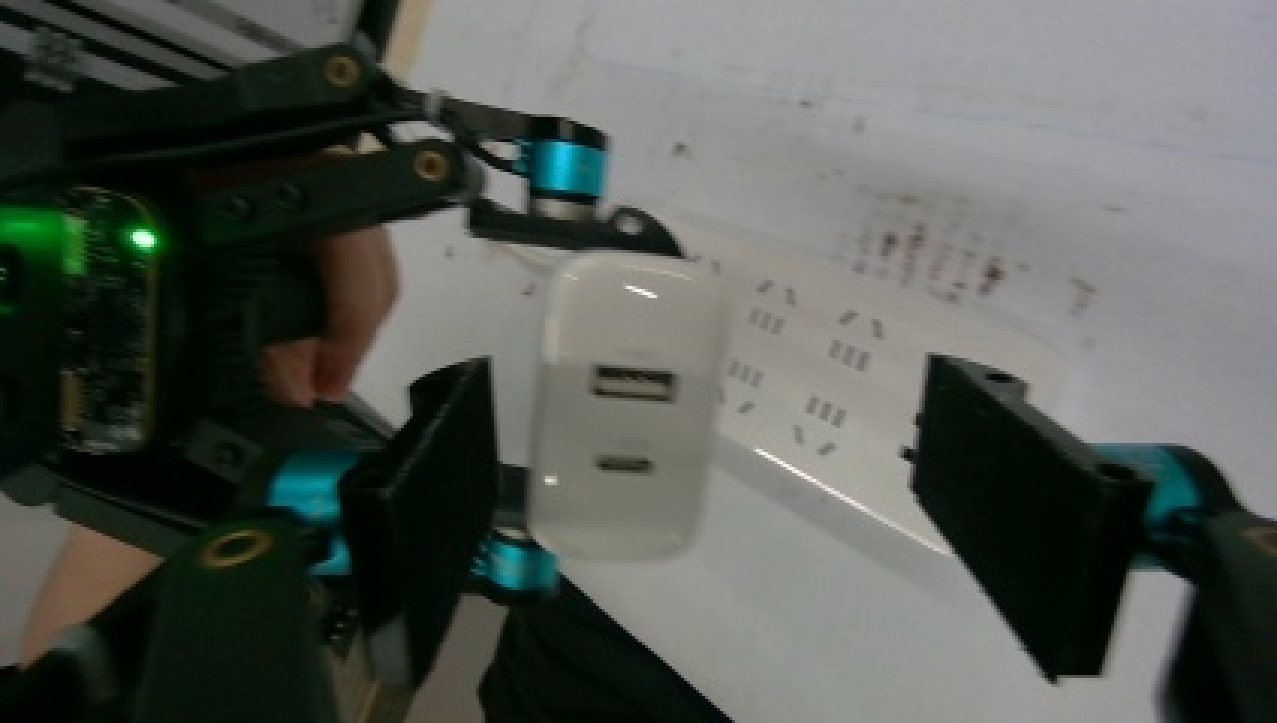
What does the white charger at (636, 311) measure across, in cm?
The white charger at (636, 311) is roughly 3.3 centimetres across.
